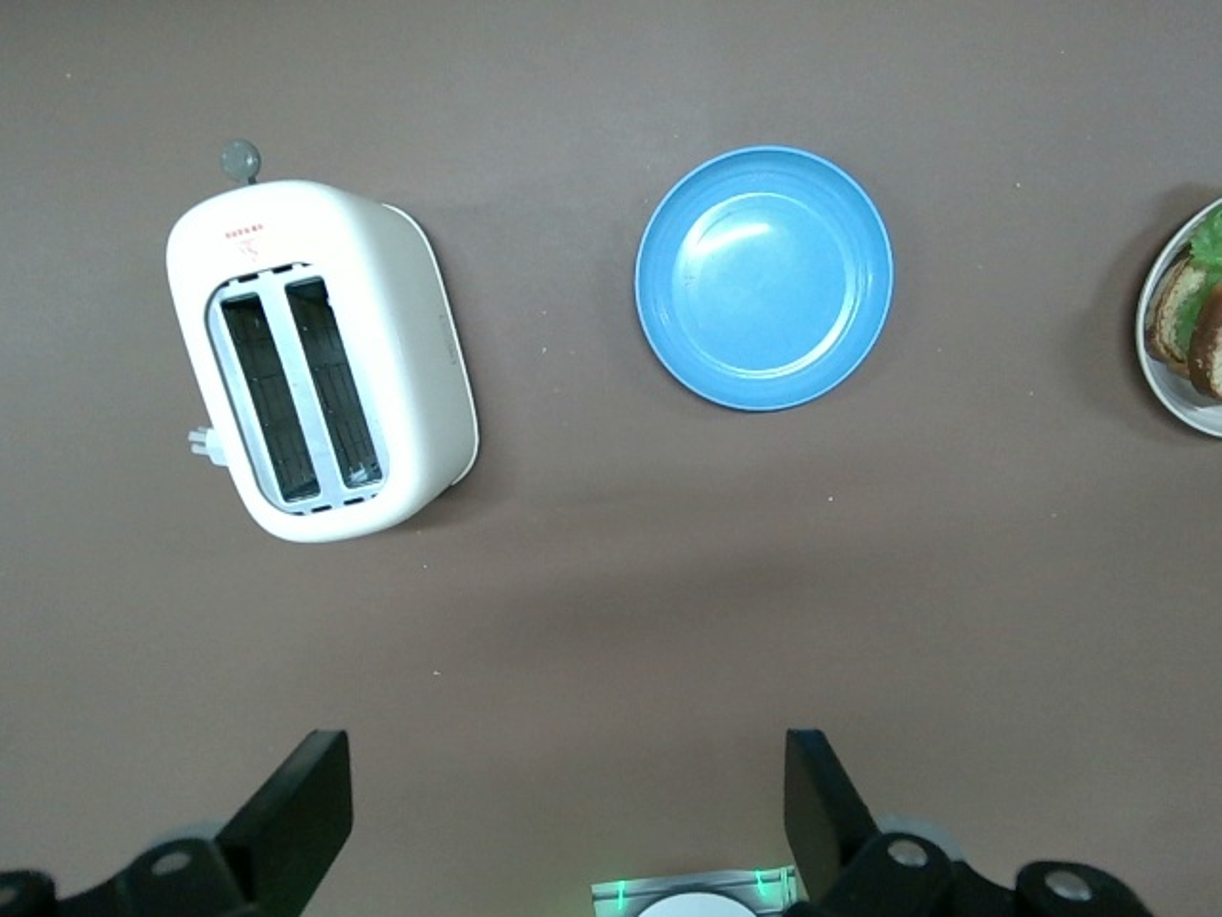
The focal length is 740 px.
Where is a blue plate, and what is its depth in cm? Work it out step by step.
Pixel: (766, 272)
Opposite edges: (764, 148), (764, 409)
Apparent size = 409 - 148 = 261 px
True size ≈ 19.8 cm
Distance = focal length * true size / apparent size = 740 * 19.8 / 261 = 56.1 cm
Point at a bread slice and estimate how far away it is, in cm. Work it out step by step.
Pixel: (1169, 329)
Opposite edges: (1162, 359), (1184, 258)
Apparent size = sqrt((1184 - 1162)^2 + (359 - 258)^2) = 103 px
True size ≈ 7.7 cm
Distance = focal length * true size / apparent size = 740 * 7.7 / 103 = 55.3 cm
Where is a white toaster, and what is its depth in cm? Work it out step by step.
Pixel: (316, 319)
Opposite edges: (272, 182), (359, 533)
Apparent size = sqrt((359 - 272)^2 + (533 - 182)^2) = 362 px
True size ≈ 21.5 cm
Distance = focal length * true size / apparent size = 740 * 21.5 / 362 = 44.0 cm
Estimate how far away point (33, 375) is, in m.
0.618
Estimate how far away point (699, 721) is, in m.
0.670
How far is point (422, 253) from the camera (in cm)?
55.6
